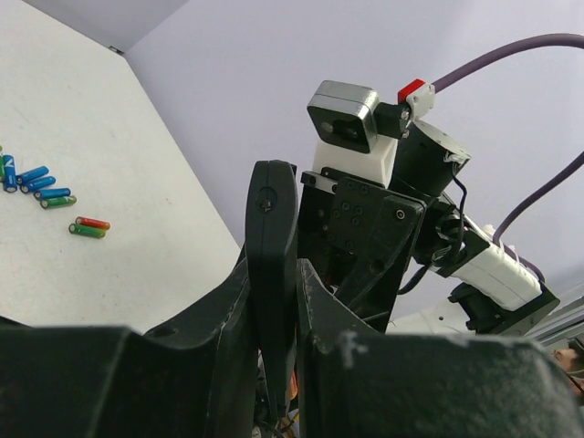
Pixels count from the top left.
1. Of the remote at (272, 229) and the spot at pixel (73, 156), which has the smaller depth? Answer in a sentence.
Of the spot at pixel (73, 156) and the remote at (272, 229), the one nearer the lens is the remote at (272, 229).
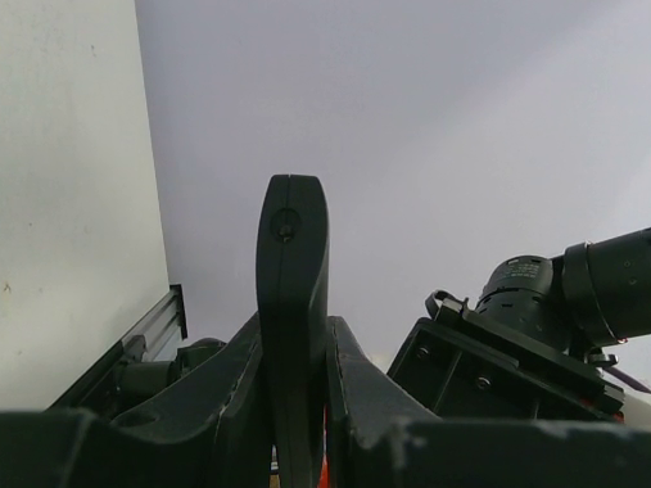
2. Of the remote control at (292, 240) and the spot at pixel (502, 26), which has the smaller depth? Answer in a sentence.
Of the spot at pixel (502, 26) and the remote control at (292, 240), the one nearer the lens is the remote control at (292, 240).
